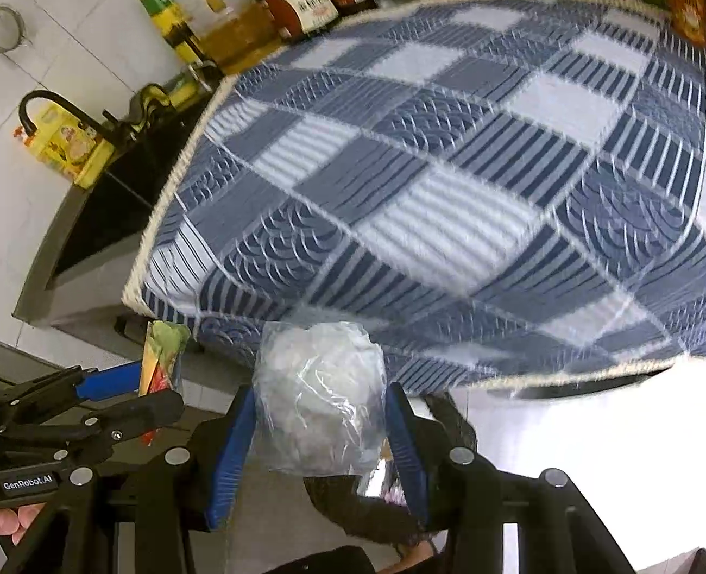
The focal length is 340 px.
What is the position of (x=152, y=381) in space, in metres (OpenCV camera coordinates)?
(-0.102, 0.048, 0.144)

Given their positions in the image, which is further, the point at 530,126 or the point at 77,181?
the point at 77,181

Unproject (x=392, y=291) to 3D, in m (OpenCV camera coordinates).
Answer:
(0.024, 0.003, 0.198)

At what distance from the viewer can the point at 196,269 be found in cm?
23.4

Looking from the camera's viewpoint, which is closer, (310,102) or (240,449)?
(240,449)

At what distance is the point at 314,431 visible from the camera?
97mm

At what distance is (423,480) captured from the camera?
7.0cm

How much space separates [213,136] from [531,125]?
33.0cm

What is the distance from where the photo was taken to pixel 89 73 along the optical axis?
46.2 centimetres

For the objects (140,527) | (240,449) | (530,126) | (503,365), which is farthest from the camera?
(503,365)

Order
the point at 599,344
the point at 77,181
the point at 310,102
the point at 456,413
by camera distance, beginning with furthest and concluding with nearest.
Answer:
the point at 77,181 → the point at 456,413 → the point at 310,102 → the point at 599,344

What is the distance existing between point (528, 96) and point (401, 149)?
11.2 centimetres

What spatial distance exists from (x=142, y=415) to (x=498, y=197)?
0.213 metres

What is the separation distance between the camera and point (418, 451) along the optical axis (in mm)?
80

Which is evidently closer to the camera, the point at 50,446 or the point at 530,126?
the point at 50,446

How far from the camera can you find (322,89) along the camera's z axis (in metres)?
0.294

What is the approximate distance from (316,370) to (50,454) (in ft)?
0.381

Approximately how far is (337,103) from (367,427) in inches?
10.69

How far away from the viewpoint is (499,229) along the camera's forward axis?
15.9 cm

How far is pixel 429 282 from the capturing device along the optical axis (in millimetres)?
183

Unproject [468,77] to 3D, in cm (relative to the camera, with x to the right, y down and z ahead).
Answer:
(10.0, -17.3, 22.4)

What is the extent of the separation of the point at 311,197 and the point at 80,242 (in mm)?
626

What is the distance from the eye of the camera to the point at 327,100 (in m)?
0.279
